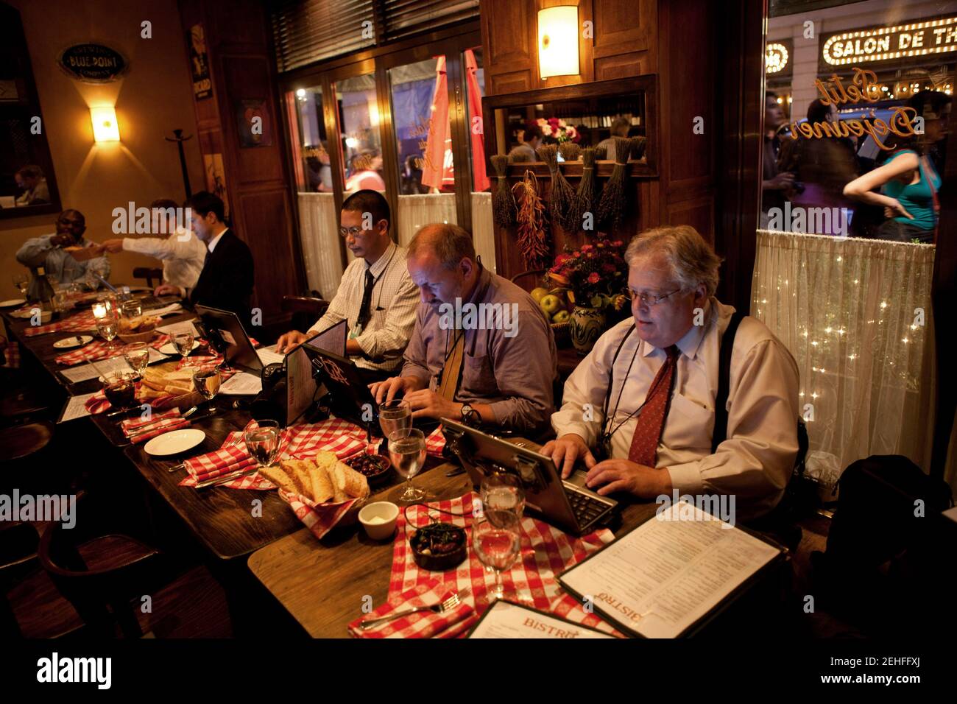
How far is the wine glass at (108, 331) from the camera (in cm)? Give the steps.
Opposite edges: (106, 310), (113, 351)
True span ≈ 23.4 cm
Span in the image = √((113 - 106)² + (351 - 310)²) = 42 px
Focal length ≈ 660 px
Distance = focal length · true span / span in the image = 660 · 23.4 / 42 = 367.7 cm
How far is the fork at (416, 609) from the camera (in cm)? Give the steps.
Opposite edges: (358, 628), (460, 599)
True span ≈ 21.3 cm
Span in the image = √((460 - 358)² + (628 - 599)²) = 106 px
Distance = focal length · true span / span in the image = 660 · 21.3 / 106 = 132.6 cm
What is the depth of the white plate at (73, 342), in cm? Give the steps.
Opposite edges: (53, 347), (93, 337)
True span ≈ 22.8 cm
Span in the image = √((93 - 53)² + (347 - 337)²) = 41 px
Distance = focal length · true span / span in the image = 660 · 22.8 / 41 = 367.0 cm
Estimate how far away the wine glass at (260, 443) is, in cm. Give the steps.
Opposite edges: (262, 419), (262, 467)
True span ≈ 14.1 cm
Span in the image = 467 - 419 = 48 px
Distance = focal length · true span / span in the image = 660 · 14.1 / 48 = 193.9 cm
